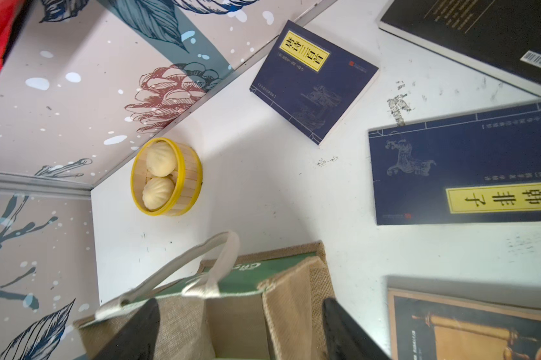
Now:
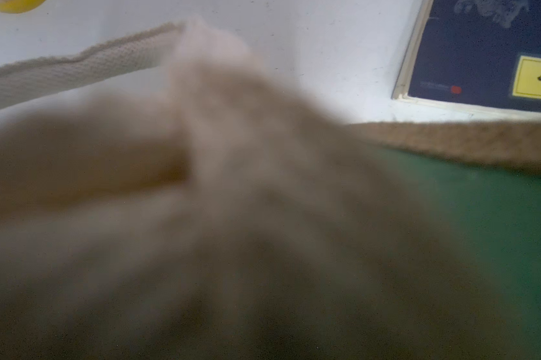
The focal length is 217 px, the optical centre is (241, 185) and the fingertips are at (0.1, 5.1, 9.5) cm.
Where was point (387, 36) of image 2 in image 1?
[357, 190]
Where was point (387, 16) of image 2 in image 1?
[353, 182]
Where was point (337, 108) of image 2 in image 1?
[342, 236]
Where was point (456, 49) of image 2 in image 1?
[398, 193]
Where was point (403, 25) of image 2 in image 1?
[364, 183]
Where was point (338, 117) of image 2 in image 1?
[345, 241]
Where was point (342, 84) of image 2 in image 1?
[340, 221]
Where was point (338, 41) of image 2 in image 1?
[330, 199]
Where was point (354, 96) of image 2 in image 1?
[350, 227]
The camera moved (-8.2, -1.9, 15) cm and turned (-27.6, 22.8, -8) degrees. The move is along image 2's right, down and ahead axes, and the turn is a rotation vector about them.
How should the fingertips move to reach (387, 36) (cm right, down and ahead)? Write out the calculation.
In image 1: (357, 190)
Lens distortion: small
Corrected for the turn = (357, 190) rotated by (27.6, -22.8, 8) degrees = (271, 94)
Disparity in x = 271 - 387 = -116 px
Pixels from centre = 271 - 241 = 30 px
Depth = (focal length * move right - pixels from centre * move ahead) / disparity = (217 * (-8.2) - 30 * 15) / (-116) = (-1779.4 - 450) / (-116) = -2229.4 / (-116) = 19.2 cm
Right of the camera ≈ 12.9 cm
Down from the camera ≈ -12.4 cm
From the fingertips = (right, down, depth) - fingertips = (12.9, -12.4, 19.2) - (0.1, 5.1, 9.5) = (12.8, -17.5, 9.7) cm
Between the fingers? no
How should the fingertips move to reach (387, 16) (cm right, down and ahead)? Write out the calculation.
In image 1: (353, 182)
Lens distortion: small
Corrected for the turn = (353, 182) rotated by (27.6, -22.8, 8) degrees = (270, 85)
Disparity in x = 270 - 387 = -117 px
Pixels from centre = 270 - 241 = 29 px
Depth = (focal length * move right - pixels from centre * move ahead) / disparity = (217 * (-8.2) - 29 * 15) / (-117) = (-1779.4 - 435) / (-117) = -2214.4 / (-117) = 18.9 cm
Right of the camera ≈ 12.7 cm
Down from the camera ≈ -13.7 cm
From the fingertips = (right, down, depth) - fingertips = (12.7, -13.7, 18.9) - (0.1, 5.1, 9.5) = (12.6, -18.8, 9.4) cm
Between the fingers? no
